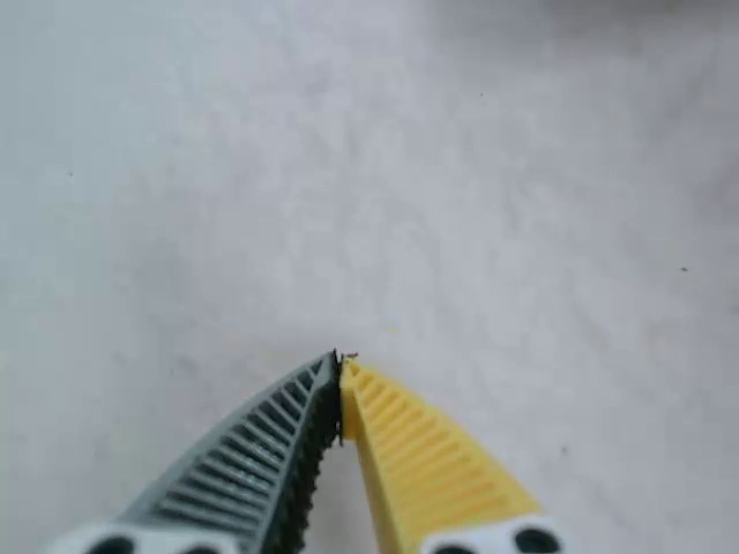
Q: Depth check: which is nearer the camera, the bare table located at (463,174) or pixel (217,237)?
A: bare table located at (463,174)
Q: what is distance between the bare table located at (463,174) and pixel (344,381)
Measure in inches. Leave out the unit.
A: 3.0
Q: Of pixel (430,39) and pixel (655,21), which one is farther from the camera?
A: pixel (430,39)
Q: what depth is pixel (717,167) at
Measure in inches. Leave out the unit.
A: 5.4
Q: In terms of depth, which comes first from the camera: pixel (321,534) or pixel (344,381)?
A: pixel (344,381)
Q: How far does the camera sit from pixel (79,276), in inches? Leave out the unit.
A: 7.8
